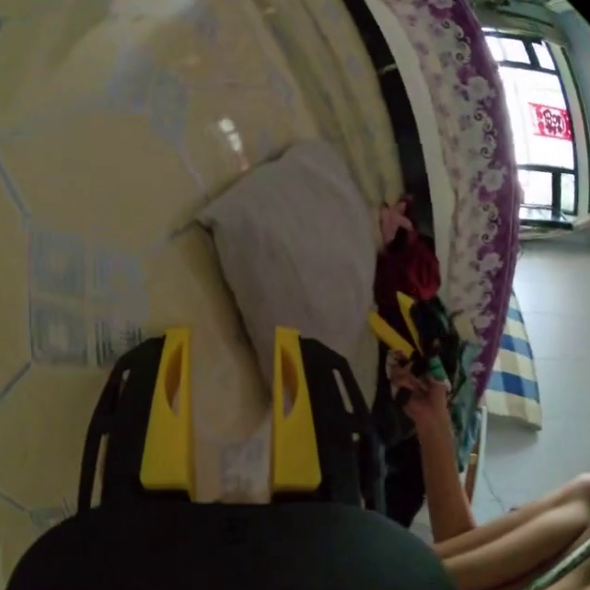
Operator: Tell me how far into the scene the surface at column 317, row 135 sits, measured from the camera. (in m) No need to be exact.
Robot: 0.38 meters
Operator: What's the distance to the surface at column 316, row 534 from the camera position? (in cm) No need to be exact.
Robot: 4 centimeters
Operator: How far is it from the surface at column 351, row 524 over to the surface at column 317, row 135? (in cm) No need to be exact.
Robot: 46 centimeters
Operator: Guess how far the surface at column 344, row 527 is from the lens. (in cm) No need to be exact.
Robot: 4 centimeters
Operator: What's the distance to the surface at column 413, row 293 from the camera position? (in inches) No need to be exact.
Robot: 27 inches
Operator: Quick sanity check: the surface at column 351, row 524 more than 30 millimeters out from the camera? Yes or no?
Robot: yes
